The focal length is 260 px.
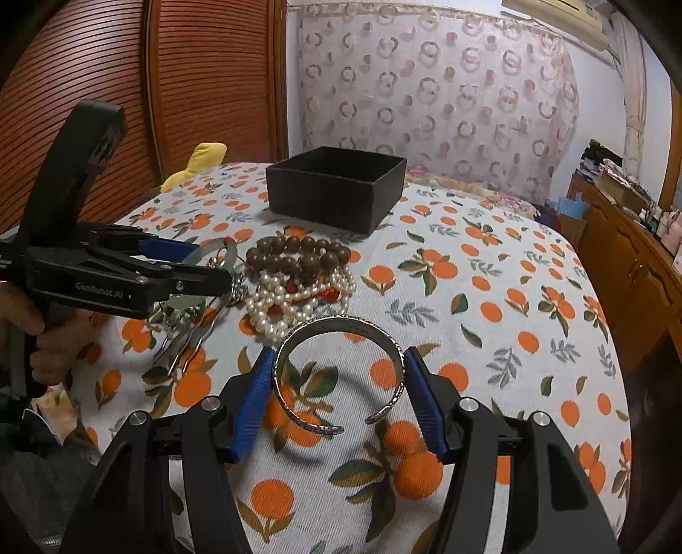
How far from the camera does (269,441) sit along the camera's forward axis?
0.381ft

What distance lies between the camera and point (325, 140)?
2069 mm

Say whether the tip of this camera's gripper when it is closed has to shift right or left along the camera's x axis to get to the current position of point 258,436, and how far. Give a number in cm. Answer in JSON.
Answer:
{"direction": "left", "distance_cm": 4.4}

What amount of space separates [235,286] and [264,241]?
5.8 centimetres

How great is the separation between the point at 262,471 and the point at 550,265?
1.120ft

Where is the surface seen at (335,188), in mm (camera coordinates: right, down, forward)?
(-4, -95, 241)

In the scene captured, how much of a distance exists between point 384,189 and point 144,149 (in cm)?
90.4

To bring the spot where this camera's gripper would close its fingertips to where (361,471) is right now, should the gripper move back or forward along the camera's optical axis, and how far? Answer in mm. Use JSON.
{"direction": "back", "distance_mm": 23}

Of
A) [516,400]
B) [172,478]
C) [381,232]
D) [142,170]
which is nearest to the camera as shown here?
[172,478]

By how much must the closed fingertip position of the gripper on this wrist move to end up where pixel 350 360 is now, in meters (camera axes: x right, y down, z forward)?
(0.006, 0.008, 0.027)

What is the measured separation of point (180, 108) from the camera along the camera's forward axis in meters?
0.656

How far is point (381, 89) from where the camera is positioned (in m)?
1.612

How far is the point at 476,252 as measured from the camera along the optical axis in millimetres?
248

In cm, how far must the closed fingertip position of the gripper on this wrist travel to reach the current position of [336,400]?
2.7

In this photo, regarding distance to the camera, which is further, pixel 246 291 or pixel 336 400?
pixel 246 291

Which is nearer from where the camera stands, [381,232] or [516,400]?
[516,400]

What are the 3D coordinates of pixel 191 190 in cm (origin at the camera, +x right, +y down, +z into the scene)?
(-26.0, -17.1, 38.4)

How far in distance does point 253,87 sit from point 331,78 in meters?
1.114

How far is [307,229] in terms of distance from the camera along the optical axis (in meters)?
0.270

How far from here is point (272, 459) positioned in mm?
109

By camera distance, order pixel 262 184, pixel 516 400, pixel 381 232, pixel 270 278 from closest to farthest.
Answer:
pixel 516 400, pixel 270 278, pixel 381 232, pixel 262 184

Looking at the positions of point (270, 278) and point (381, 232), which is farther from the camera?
point (381, 232)

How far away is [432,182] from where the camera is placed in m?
1.180

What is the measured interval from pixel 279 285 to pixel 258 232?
0.109m

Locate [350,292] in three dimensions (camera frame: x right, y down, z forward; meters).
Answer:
(0.008, 0.004, 0.194)

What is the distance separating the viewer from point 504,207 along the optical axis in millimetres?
1051

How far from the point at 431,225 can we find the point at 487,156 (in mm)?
1944
